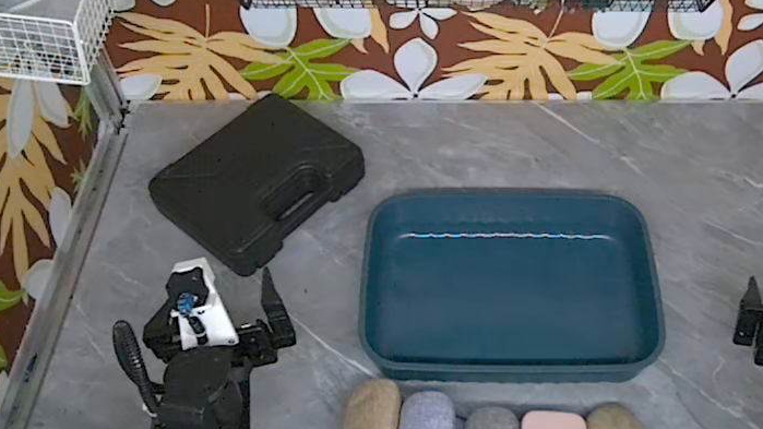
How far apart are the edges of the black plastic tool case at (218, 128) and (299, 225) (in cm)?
18.6
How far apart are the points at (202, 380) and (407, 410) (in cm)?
25.5
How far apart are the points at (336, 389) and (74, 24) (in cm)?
48.7
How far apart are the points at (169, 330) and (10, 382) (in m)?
0.35
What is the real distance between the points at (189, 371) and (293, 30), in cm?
61.8
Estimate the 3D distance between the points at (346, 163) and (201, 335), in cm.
39.0
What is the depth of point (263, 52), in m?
1.20
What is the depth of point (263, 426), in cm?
91.0
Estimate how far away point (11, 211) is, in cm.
99.0
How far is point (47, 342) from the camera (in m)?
1.01
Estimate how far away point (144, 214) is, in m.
1.09
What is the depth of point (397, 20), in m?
1.15
